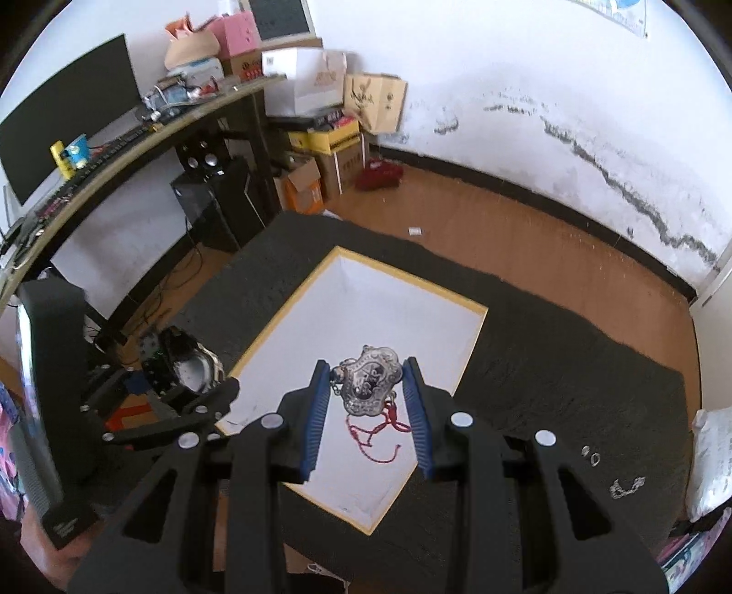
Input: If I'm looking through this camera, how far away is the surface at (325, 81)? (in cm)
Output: Close to 104.4 cm.
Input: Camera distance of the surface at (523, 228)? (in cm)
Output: Close to 126.2 cm.
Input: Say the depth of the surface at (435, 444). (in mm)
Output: 70 mm, roughly.
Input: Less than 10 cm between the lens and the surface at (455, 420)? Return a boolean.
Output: true
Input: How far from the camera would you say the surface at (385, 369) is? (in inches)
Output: Close to 4.6 in.
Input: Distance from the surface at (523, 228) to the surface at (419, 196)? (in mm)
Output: It comes to 582 mm.
